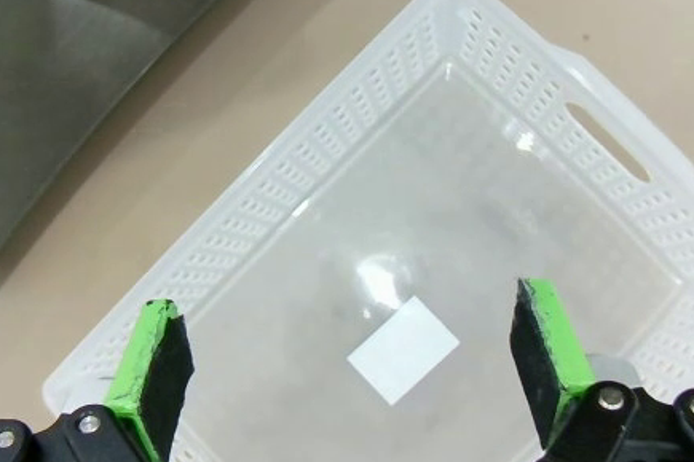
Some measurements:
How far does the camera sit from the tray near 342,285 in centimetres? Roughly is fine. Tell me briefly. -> Roughly 31 cm from the viewpoint.
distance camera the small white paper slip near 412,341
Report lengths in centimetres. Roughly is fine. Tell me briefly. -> Depth: 30 cm.
